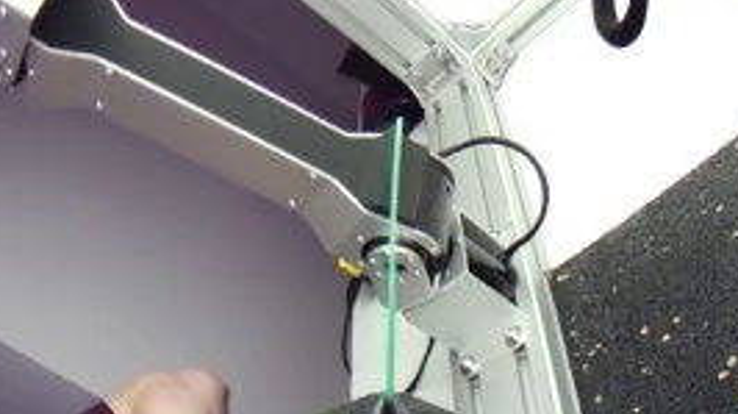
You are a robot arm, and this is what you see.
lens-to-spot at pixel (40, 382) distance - 119.6 cm
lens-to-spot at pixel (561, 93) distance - 58.7 cm
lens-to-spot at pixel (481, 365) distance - 40.7 cm
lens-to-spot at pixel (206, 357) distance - 147.9 cm
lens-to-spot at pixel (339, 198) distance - 36.1 cm
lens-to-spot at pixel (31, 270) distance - 124.7 cm
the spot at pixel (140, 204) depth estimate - 151.7 cm
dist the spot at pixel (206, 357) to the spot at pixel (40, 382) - 42.4 cm
